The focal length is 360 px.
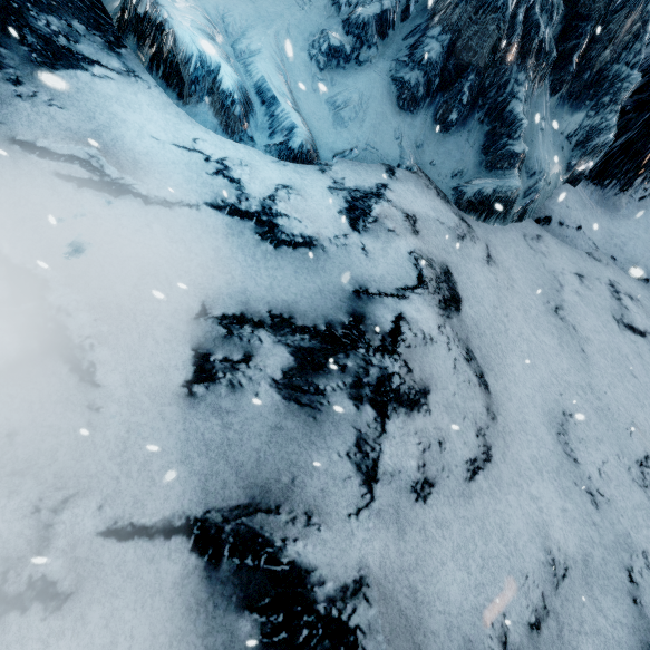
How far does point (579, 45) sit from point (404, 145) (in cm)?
476

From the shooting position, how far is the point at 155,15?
506 cm

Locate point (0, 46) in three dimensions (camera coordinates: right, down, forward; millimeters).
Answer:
(-3601, -3089, 4130)

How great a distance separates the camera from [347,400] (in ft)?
12.0

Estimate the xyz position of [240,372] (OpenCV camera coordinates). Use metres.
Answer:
(-0.83, 0.48, 3.52)

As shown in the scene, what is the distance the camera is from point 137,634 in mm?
2395

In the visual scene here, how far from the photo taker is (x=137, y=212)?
4146 millimetres

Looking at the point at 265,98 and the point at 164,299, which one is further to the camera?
the point at 265,98

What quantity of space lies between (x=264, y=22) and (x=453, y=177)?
423 centimetres

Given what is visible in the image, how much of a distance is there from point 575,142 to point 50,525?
1140 centimetres

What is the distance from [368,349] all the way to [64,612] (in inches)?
127

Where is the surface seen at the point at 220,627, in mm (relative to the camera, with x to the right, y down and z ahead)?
(-753, 2180, 2526)

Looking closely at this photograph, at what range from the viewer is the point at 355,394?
3719 mm

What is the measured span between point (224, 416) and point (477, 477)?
2.85m

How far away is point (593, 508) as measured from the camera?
4.54m

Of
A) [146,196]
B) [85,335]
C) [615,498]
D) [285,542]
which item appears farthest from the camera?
[615,498]

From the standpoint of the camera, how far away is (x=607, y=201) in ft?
33.1

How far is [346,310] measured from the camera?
4.37 m

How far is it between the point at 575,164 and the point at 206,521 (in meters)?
10.6

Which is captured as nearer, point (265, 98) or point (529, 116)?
point (265, 98)

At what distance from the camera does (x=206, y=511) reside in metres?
2.85

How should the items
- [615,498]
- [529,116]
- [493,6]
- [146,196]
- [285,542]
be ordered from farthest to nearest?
[529,116] > [493,6] > [615,498] > [146,196] > [285,542]

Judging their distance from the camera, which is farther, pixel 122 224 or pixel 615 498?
pixel 615 498
